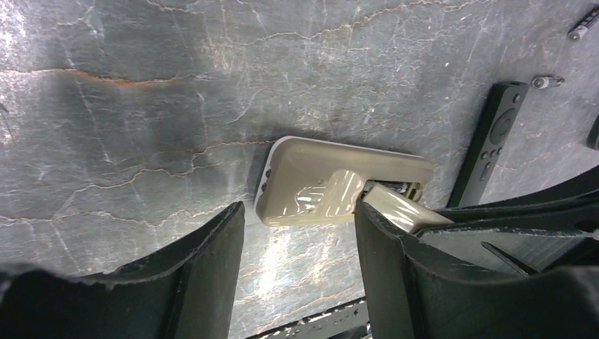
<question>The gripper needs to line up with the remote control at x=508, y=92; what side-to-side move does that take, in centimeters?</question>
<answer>The lateral move that lines the hand up with the remote control at x=508, y=92 is 16.0 cm to the right.</answer>
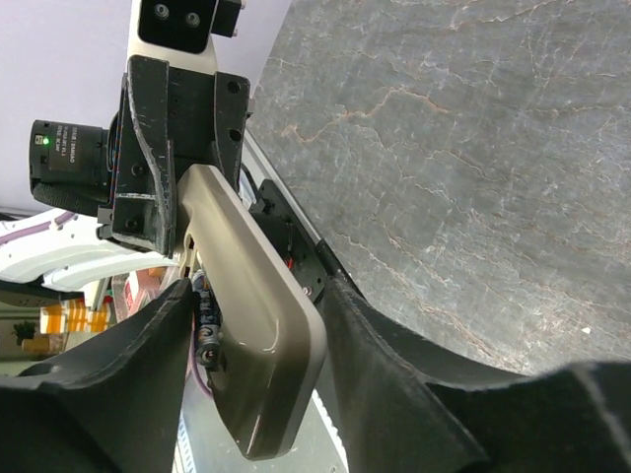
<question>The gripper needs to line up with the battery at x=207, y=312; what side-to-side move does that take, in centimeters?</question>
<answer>The lateral move that lines the hand up with the battery at x=207, y=312 is 1.6 cm to the left.</answer>
